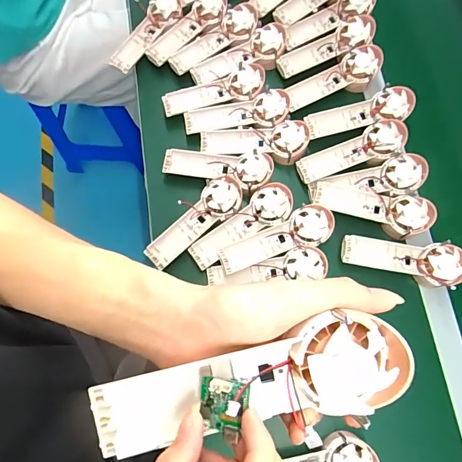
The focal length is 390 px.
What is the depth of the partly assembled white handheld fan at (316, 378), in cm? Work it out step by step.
Edges: (91, 409), (413, 355)
Physical size ≈ 18.5 cm
Size in pixels = √((413 − 91)² + (409 − 355)²) = 326 px
Depth = focal length × physical size ÷ size in pixels = 390 × 18.5 ÷ 326 = 22.1 cm
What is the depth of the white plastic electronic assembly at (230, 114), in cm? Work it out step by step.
Edges: (185, 131), (290, 102)
Physical size ≈ 18.1 cm
Size in pixels = √((290 − 185)² + (131 − 102)²) = 109 px
Depth = focal length × physical size ÷ size in pixels = 390 × 18.1 ÷ 109 = 64.8 cm
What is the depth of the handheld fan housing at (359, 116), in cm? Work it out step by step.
Edges: (304, 122), (415, 98)
Physical size ≈ 18.5 cm
Size in pixels = √((415 − 304)² + (122 − 98)²) = 114 px
Depth = focal length × physical size ÷ size in pixels = 390 × 18.5 ÷ 114 = 63.3 cm
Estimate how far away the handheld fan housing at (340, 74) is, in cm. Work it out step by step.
Edges: (289, 108), (383, 53)
Physical size ≈ 18.5 cm
Size in pixels = √((383 − 289)² + (108 − 53)²) = 109 px
Depth = focal length × physical size ÷ size in pixels = 390 × 18.5 ÷ 109 = 66.2 cm
